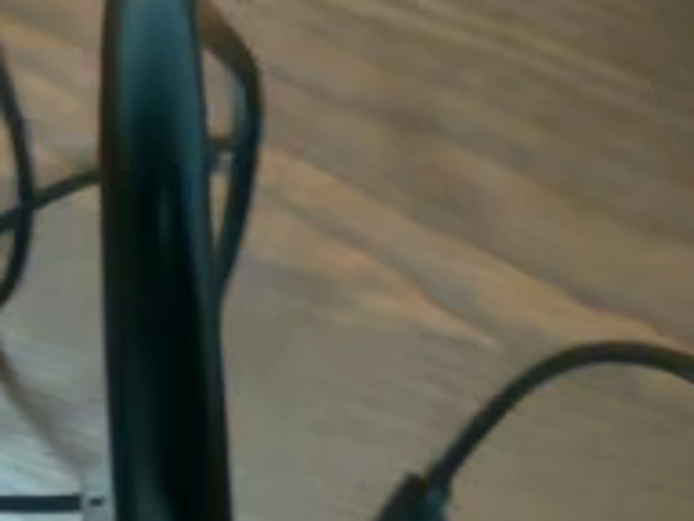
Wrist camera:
Q: how far is the surface at 489,150 from the surface at 330,388 in real life
Round it. Say it as you would aloud.
A: Eight centimetres
Q: Can you estimate how far the surface at 363,16 is from the surface at 565,164? Round it. Say it as you would aloud.
A: Seven centimetres
Q: What's the depth of the surface at 366,294 in this frame? Round it. Say it as you would aloud.
A: Thirty-four centimetres
